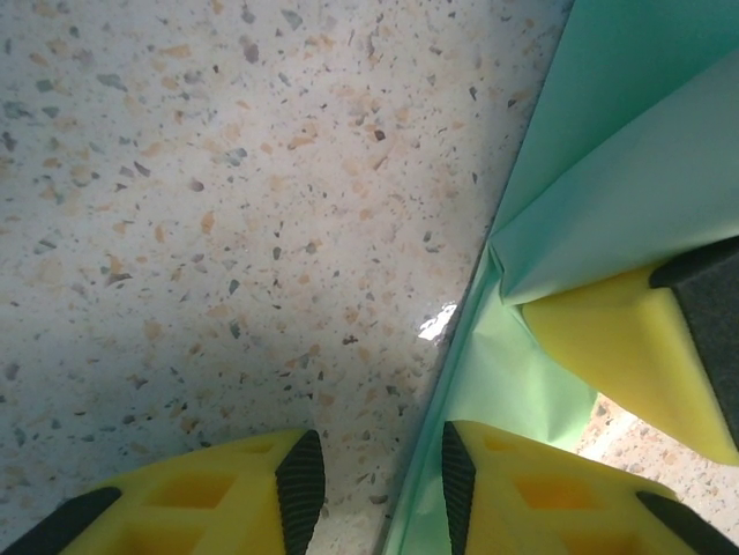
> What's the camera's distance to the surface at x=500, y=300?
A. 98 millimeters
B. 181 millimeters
A
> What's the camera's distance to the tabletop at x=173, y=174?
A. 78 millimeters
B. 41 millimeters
A
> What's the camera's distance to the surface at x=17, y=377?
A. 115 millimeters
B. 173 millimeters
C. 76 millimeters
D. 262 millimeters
C
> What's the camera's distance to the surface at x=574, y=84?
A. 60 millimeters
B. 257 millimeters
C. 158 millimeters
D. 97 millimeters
D
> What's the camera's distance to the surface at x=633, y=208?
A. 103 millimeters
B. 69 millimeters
B
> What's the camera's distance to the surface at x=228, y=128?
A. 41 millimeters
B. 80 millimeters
B
